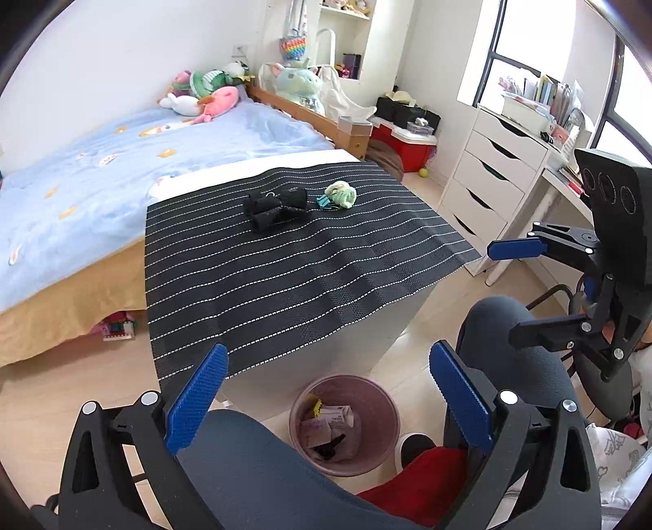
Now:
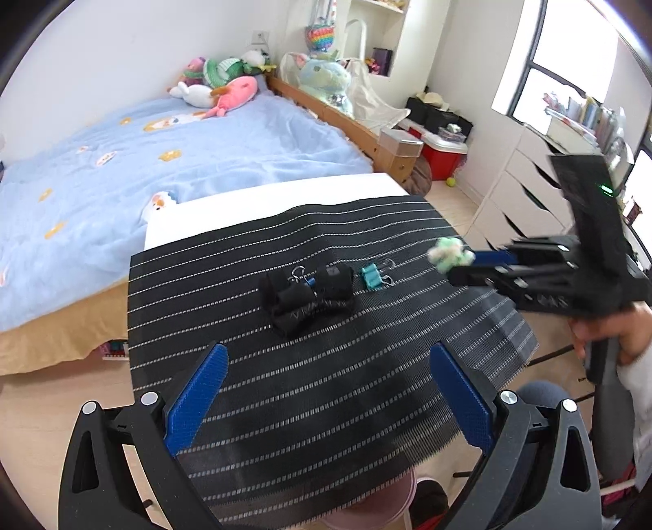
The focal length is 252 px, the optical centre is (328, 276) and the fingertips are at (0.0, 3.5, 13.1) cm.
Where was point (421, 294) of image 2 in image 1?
[363, 214]
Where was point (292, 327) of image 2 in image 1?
[265, 221]
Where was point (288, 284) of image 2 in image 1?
[262, 196]
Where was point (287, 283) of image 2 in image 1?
[262, 196]
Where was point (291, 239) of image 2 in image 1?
[266, 186]
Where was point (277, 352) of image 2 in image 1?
[254, 243]
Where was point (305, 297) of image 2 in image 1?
[273, 202]
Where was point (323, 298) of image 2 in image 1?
[286, 205]
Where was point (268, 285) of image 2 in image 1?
[249, 199]
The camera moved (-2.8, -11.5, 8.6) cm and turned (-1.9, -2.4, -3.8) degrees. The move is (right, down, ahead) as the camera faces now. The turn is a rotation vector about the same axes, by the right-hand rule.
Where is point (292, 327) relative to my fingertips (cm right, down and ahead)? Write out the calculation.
Same point in image 1: (265, 221)
Lens distortion: small
With the camera's turn undone = (265, 221) rotated by (1.9, 2.4, 3.8) degrees = (280, 209)
Disparity in y = 209 - 327 = -118 px
Pixels from centre = 209 - 276 = -67 px
Depth = (focal length * move down - pixels from centre * move ahead) / disparity = (252 * (-11.5) - (-67) * 8.6) / (-118) = (-2898 - (-576.2)) / (-118) = -2321.8 / (-118) = 19.7 cm
Right of the camera = (x - centre x) * depth / focal length = (292 - 328) * 19.7 / 252 = -2.8 cm
Down from the camera = (y - centre y) * depth / focal length = (327 - 276) * 19.7 / 252 = 4.0 cm
Offset = (right, down, depth) - fingertips = (-2.8, 4.0, 19.7) - (0.0, 3.5, 13.1) = (-2.8, 0.5, 6.6) cm
Between the fingers? no
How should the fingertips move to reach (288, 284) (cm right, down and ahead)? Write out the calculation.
Same point in image 1: (262, 196)
Lens distortion: too large to triangulate
Depth: about 19.7 cm
Right of the camera = (x - centre x) * depth / focal length = (288 - 328) * 19.7 / 252 = -3.1 cm
Down from the camera = (y - centre y) * depth / focal length = (284 - 276) * 19.7 / 252 = 0.6 cm
Offset = (right, down, depth) - fingertips = (-3.1, 0.6, 19.7) - (0.0, 3.5, 13.1) = (-3.1, -2.9, 6.6) cm
Between the fingers? no
